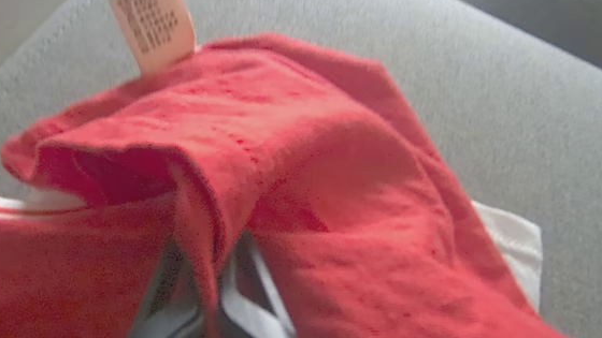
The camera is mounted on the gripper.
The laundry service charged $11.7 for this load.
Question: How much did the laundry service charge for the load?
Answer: $11.7

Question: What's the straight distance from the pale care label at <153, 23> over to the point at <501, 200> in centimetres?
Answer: ~15.8 centimeters

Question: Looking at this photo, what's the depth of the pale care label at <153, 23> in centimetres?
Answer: ~19.1 centimeters

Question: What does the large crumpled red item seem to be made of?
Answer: It seems to be made of soft woven fabric.

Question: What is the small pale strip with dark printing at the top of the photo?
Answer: It looks like a fabric label or tag.

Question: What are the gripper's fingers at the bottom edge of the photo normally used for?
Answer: They are normally used for grasping and holding objects.

